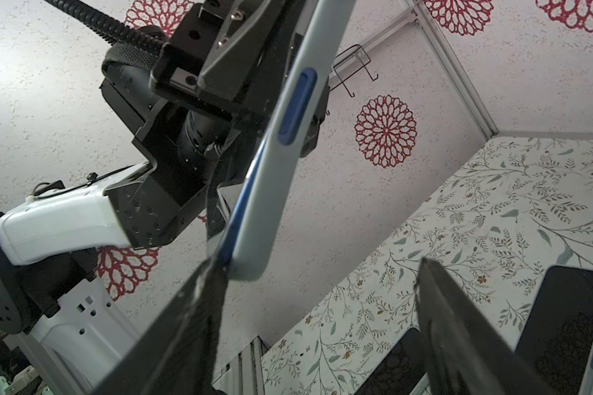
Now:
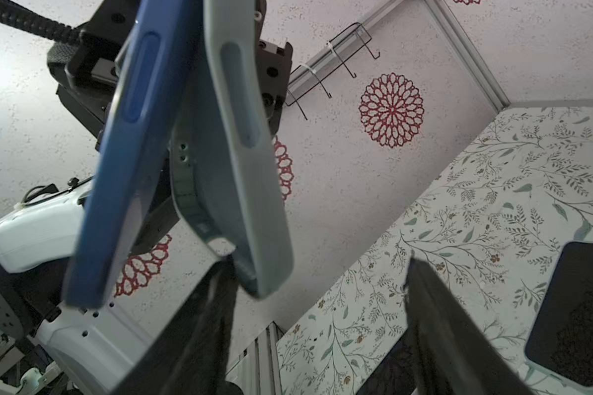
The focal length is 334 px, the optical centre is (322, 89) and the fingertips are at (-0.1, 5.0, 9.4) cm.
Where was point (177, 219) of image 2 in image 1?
[195, 216]
